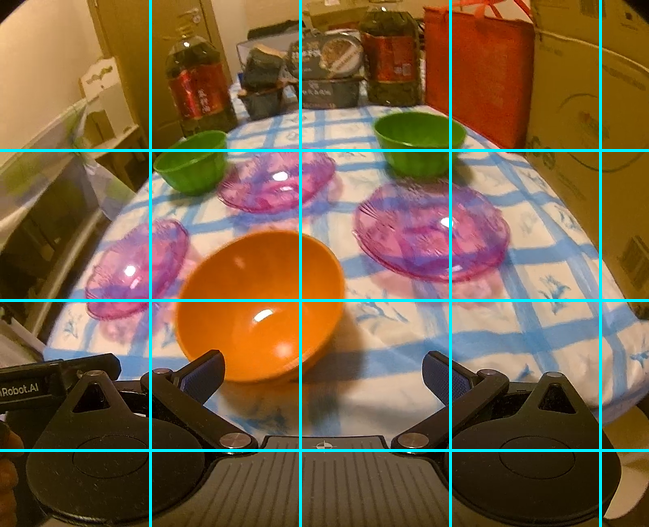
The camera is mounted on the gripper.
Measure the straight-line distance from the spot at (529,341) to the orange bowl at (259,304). I get 286 mm.
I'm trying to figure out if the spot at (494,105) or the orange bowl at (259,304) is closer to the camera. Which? The orange bowl at (259,304) is closer to the camera.
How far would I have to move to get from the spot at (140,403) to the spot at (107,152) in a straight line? About 1743 mm, straight-line.
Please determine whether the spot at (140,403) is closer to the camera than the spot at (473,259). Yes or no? Yes.
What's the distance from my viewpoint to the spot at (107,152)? About 1222 mm from the camera.
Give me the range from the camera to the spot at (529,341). Looks like 249 mm.
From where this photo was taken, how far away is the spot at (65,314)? About 367 mm.
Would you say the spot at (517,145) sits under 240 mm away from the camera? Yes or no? No.
